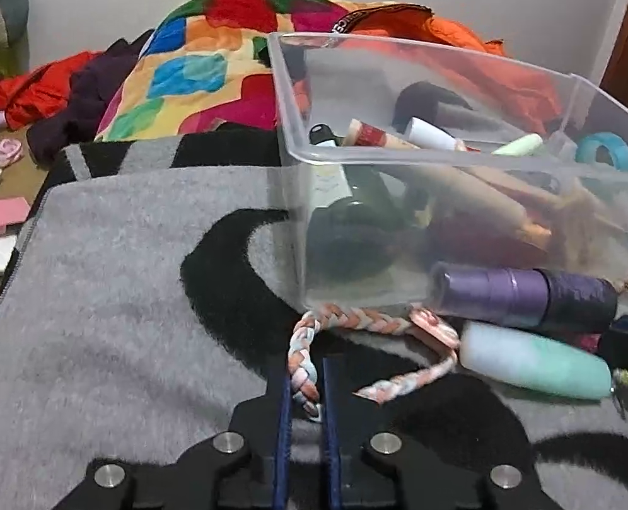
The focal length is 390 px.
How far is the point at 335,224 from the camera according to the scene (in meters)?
0.12

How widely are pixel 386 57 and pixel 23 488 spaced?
0.943ft

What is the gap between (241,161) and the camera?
9.24 inches

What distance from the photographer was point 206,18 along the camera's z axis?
0.65 m

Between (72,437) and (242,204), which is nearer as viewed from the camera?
(72,437)

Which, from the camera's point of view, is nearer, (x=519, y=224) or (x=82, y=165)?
(x=519, y=224)

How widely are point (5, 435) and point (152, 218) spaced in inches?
4.86

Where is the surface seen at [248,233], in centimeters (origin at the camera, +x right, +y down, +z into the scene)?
(-3.0, -1.0, 18.0)

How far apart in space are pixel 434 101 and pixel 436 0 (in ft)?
5.62

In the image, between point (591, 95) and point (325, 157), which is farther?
point (591, 95)

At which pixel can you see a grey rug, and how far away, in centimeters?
(108,305), 14.1 centimeters

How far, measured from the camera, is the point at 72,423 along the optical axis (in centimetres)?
10.4

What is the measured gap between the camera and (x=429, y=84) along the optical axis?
0.791 feet

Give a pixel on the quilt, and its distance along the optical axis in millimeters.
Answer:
[215,65], 581 millimeters

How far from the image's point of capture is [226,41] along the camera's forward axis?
0.63m

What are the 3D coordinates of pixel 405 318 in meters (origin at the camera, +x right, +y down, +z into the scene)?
(0.035, 0.024, 0.145)

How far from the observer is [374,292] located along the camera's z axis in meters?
0.15

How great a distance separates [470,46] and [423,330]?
473 millimetres

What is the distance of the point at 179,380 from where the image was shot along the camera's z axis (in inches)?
4.76
